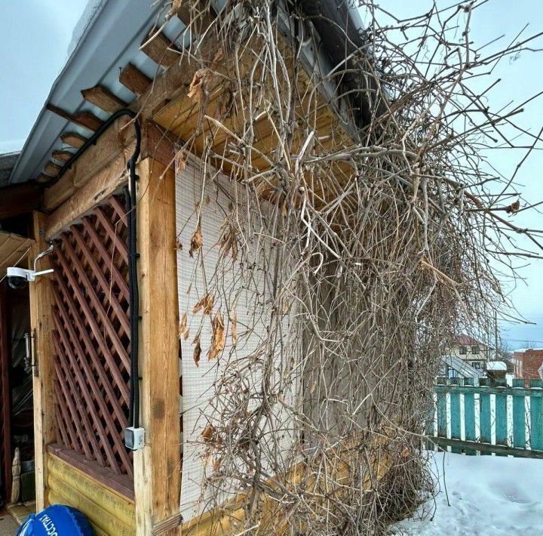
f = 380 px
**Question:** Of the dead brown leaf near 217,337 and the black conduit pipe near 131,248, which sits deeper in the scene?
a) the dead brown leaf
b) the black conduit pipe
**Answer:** b

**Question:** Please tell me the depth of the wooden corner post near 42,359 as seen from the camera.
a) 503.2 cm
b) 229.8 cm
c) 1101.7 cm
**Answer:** b

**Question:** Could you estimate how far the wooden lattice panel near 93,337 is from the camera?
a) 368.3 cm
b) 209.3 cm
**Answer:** b

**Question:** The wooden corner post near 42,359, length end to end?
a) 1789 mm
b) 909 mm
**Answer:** a

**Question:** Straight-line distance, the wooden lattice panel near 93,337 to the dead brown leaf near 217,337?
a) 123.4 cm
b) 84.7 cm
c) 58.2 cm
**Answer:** a

